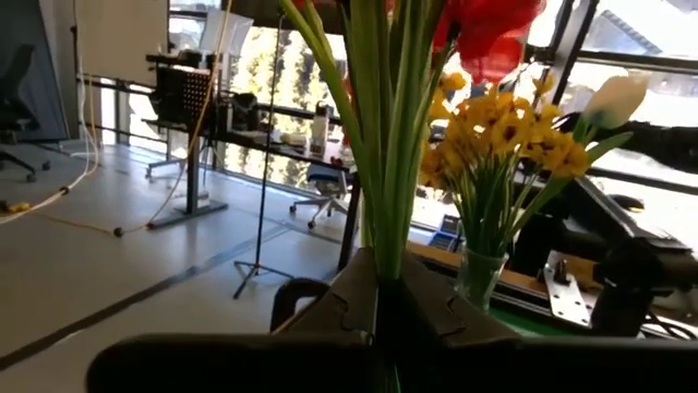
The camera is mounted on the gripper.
<question>Quick check: width of the white tulip? Answer in a sentence.</question>
<answer>I'd put it at 3.3cm.</answer>
<question>If I'm looking through this camera, how far away is the white tulip? Tell me briefly.</question>
<answer>Around 29.3cm.</answer>
